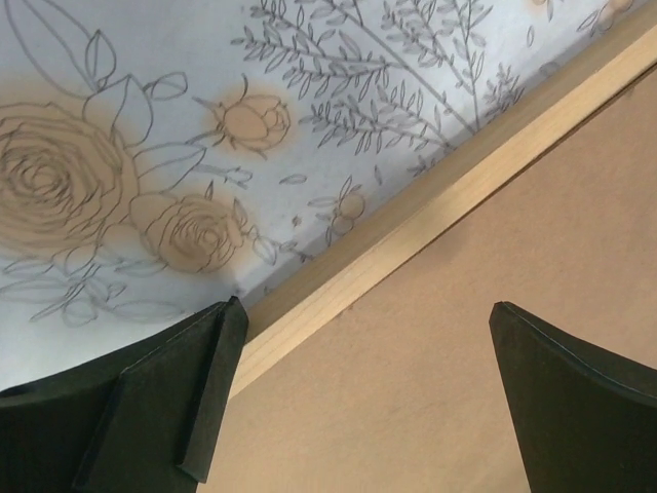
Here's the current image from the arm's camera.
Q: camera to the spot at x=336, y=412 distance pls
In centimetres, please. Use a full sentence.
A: From where the picture was taken, the spot at x=336, y=412 is about 18.7 centimetres away.
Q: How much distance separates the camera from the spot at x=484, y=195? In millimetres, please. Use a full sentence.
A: The camera sees the spot at x=484, y=195 at a depth of 157 millimetres.
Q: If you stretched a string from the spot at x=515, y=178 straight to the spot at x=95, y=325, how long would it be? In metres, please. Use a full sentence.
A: The actual distance between the spot at x=515, y=178 and the spot at x=95, y=325 is close to 0.153 metres.
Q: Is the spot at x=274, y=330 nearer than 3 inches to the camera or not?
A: No.
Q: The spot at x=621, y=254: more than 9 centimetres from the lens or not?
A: Yes.
